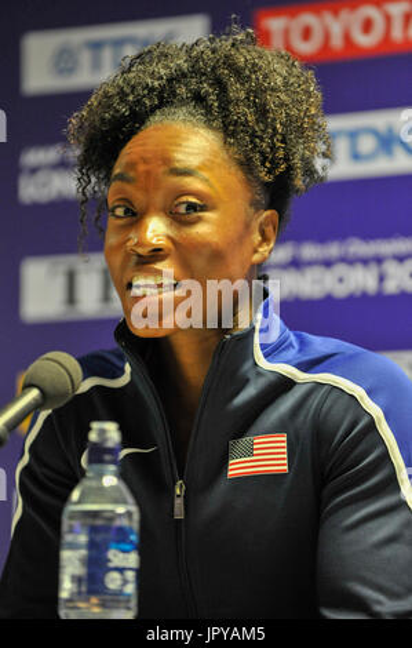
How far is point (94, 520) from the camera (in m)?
3.316
